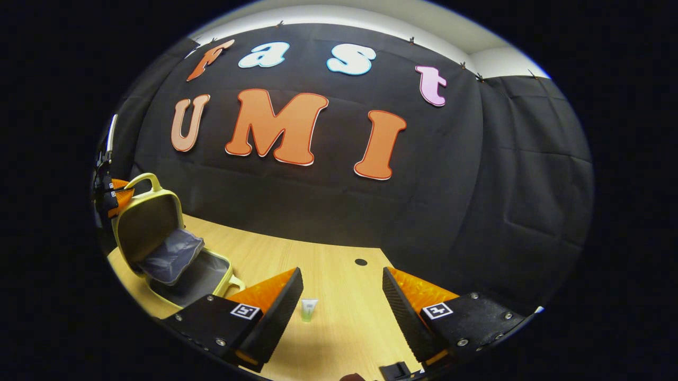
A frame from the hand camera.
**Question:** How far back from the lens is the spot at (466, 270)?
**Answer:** 57.4 centimeters

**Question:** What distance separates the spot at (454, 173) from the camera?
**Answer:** 67.0 centimeters

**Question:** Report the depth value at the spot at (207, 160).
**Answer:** 52.8 centimeters

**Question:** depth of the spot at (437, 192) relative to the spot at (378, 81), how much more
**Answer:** 17.2 centimeters

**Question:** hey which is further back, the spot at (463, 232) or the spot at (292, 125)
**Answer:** the spot at (463, 232)

